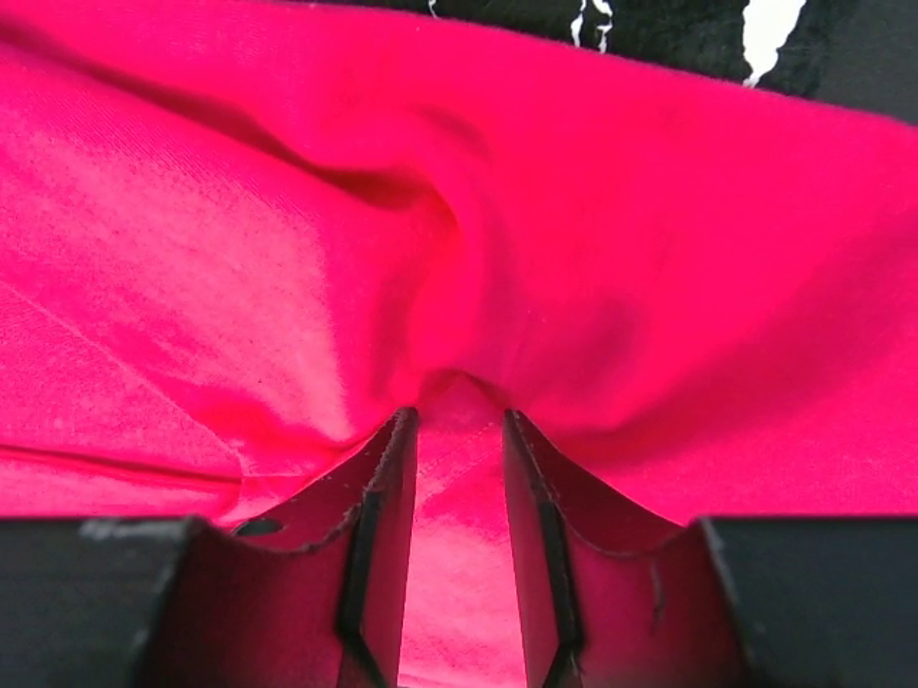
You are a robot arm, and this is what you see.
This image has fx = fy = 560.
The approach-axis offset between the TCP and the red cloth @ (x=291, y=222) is 2.4 centimetres.
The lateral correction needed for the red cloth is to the left.
